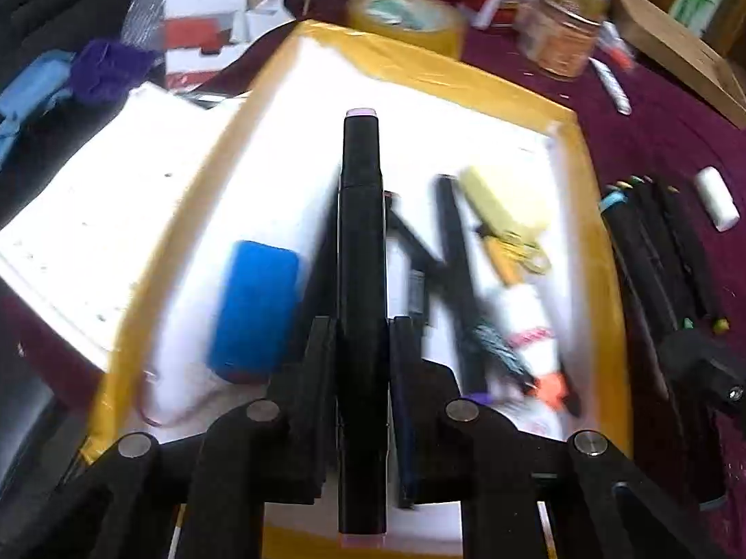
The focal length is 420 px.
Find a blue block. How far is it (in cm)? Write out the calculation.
Pixel: (254, 312)
Opposite edges: (219, 305), (296, 325)
Apparent size = sqrt((296 - 219)^2 + (325 - 305)^2) = 80 px
Physical size: about 3.6 cm
Distance from the camera = focal length * physical size / apparent size = 420 * 3.6 / 80 = 18.9 cm
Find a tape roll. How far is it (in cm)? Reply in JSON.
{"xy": [406, 18], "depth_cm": 35.5}
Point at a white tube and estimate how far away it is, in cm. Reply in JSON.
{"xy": [529, 326], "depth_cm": 19.4}
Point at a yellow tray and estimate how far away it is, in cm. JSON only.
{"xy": [601, 251], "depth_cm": 22.7}
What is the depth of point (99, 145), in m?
0.247
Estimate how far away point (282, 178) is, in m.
0.248
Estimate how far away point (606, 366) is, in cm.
18.7
